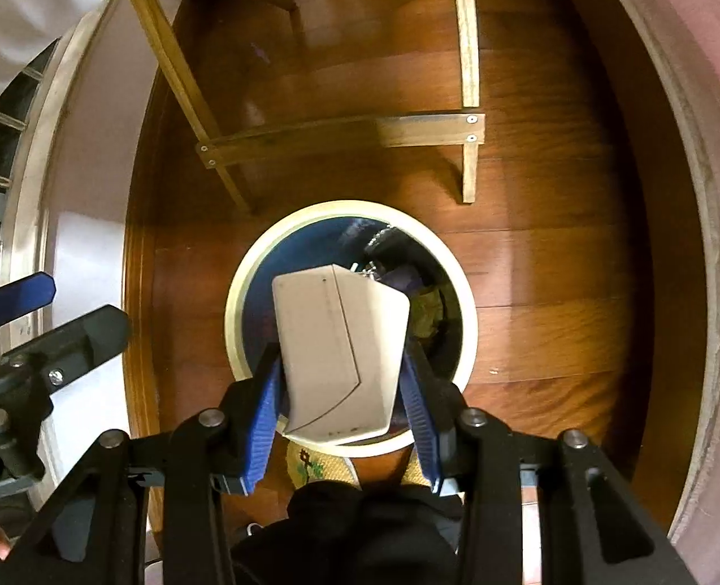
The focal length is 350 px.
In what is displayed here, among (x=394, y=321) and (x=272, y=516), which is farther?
(x=272, y=516)

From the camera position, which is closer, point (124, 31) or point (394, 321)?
point (394, 321)

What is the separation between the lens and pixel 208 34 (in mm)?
725

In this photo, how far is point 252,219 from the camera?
2.065ft

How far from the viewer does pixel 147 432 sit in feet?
2.127

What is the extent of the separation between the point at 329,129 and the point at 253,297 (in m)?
0.248

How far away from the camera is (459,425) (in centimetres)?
7.9

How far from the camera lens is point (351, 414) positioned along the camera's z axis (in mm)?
113

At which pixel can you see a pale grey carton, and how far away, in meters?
[343,350], 0.116 meters

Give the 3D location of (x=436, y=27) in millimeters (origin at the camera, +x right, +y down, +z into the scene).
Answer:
(169, -550, 563)

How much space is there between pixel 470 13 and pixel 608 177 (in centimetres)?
39.6

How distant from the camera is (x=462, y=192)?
542mm

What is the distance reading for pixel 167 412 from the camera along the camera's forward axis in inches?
26.62

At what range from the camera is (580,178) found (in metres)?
0.489

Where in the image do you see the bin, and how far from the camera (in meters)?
[246, 267], 0.345 meters

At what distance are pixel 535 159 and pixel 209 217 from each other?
2.076ft

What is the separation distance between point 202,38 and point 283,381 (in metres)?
1.068

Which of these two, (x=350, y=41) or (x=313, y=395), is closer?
(x=313, y=395)

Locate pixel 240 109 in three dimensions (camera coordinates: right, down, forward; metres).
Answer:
(-0.271, -0.409, 0.675)
